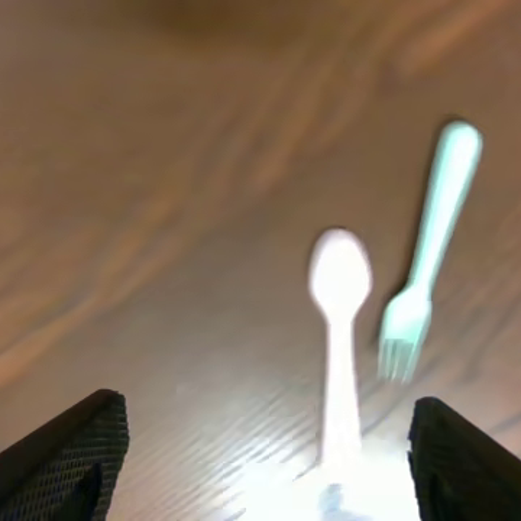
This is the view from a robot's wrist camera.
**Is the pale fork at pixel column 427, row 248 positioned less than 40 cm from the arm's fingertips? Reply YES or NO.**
YES

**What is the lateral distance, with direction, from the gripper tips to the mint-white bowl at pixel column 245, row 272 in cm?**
mint-white bowl not found

